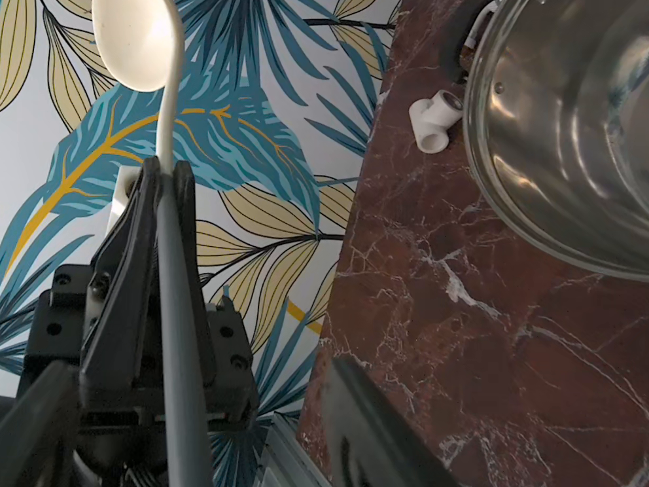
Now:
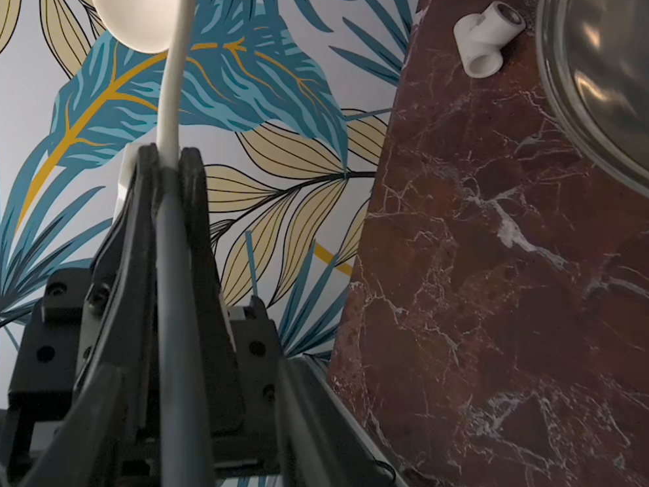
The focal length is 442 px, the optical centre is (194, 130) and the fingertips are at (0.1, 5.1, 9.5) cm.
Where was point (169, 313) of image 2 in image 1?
[169, 280]
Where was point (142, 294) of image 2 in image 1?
[144, 269]
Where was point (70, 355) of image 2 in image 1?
[76, 328]
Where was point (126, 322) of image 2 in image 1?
[130, 289]
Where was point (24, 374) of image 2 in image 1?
[37, 344]
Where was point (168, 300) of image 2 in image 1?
[167, 270]
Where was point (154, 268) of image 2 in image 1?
[154, 247]
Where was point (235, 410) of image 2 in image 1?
[210, 369]
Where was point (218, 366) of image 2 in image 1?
[202, 333]
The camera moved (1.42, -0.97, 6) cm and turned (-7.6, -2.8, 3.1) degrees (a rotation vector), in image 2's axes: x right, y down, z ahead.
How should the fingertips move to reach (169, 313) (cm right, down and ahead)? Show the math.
Same point in image 1: (169, 280)
Lens distortion: small
Corrected for the turn = (169, 280) rotated by (7.6, 2.8, -3.1) degrees = (197, 217)
Shift in y = 217 - 313 = -96 px
Pixels from centre = 217 - 130 = 87 px
Depth = (focal length * move down - pixels from centre * move ahead) / shift = (442 * (-0.97) - 87 * 6) / (-96) = (-428.74 - 522) / (-96) = -950.74 / (-96) = 9.9 cm
Right of the camera ~ -0.6 cm
Down from the camera ~ 3.8 cm
Offset = (right, down, depth) - fingertips = (-0.6, 3.8, 9.9) - (0.1, 5.1, 9.5) = (-0.7, -1.3, 0.4) cm
If I closed now, would that point be between the fingertips? maybe
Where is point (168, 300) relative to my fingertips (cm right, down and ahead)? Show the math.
Same point in image 1: (167, 270)
Lens distortion: small
Corrected for the turn = (167, 270) rotated by (7.6, 2.8, -3.1) degrees = (195, 208)
Shift in y = 208 - 300 = -92 px
Pixels from centre = 208 - 130 = 78 px
Depth = (focal length * move down - pixels from centre * move ahead) / shift = (442 * (-0.97) - 78 * 6) / (-92) = (-428.74 - 468) / (-92) = -896.74 / (-92) = 9.7 cm
Right of the camera ~ -0.6 cm
Down from the camera ~ 3.5 cm
Offset = (right, down, depth) - fingertips = (-0.6, 3.5, 9.7) - (0.1, 5.1, 9.5) = (-0.7, -1.6, 0.2) cm
If I closed now, would that point be between the fingertips? maybe
